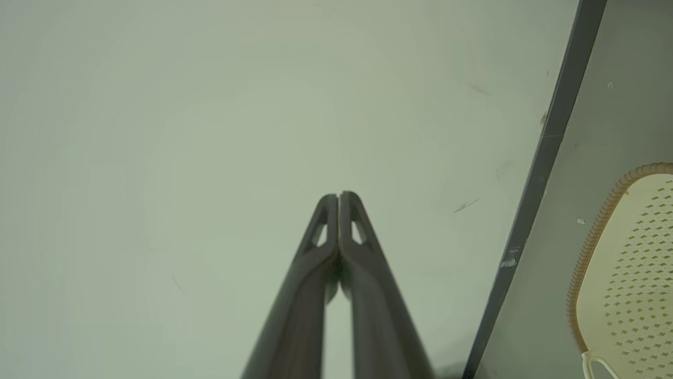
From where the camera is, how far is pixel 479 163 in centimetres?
64.4

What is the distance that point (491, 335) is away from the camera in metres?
0.797

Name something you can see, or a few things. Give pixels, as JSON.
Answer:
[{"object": "basket", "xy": [652, 274]}]

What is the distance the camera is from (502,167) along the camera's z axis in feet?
2.146

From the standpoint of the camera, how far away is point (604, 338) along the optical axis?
1.329ft

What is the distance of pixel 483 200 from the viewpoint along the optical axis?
66.8cm
